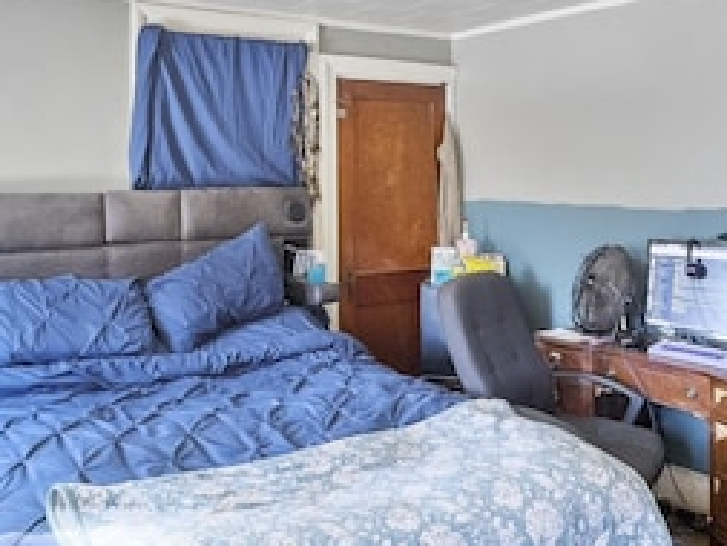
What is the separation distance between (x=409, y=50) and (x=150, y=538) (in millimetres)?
3705

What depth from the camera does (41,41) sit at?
379 cm

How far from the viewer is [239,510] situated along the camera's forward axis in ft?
6.53

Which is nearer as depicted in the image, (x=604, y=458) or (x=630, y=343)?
(x=604, y=458)

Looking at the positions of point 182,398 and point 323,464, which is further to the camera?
point 182,398

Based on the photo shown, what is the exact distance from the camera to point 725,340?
3539mm

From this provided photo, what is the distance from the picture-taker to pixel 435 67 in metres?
4.99

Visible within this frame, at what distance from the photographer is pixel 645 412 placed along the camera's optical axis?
3.62m

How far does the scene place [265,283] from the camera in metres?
3.96

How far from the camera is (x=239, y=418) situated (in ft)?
9.15

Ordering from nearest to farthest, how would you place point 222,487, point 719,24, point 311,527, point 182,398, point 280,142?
point 311,527 → point 222,487 → point 182,398 → point 719,24 → point 280,142

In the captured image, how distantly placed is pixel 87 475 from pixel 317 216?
2.53 m

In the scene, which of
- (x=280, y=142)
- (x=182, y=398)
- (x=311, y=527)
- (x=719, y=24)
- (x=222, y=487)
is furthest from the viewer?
(x=280, y=142)

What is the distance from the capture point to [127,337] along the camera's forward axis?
3444 millimetres

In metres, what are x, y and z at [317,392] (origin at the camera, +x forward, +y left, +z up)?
(3.08, 0.17, -0.43)

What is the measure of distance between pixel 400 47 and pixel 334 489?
3.36 metres

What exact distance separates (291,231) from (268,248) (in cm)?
38

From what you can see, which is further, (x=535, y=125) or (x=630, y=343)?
(x=535, y=125)

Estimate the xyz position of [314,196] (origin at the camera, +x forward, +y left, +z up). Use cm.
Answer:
(459, 27, 43)

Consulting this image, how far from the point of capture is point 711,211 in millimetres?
3764

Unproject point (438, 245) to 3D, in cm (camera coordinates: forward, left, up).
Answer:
(510, -46, 18)

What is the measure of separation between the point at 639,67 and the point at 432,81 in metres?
1.37

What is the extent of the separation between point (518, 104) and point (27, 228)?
8.86 ft
